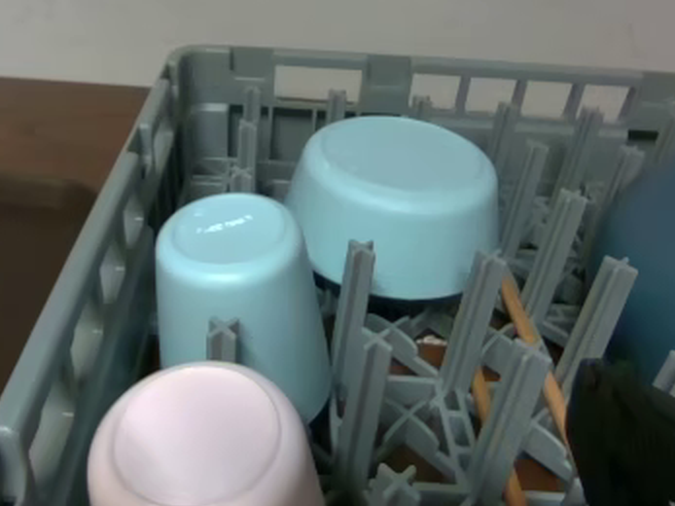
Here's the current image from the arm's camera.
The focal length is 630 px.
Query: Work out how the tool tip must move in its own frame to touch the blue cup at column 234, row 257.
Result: 0.5 cm to the left, 4.7 cm down, 12.3 cm forward
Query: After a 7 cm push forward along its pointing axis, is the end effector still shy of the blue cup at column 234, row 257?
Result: Yes
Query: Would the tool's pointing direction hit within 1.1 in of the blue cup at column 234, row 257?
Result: No
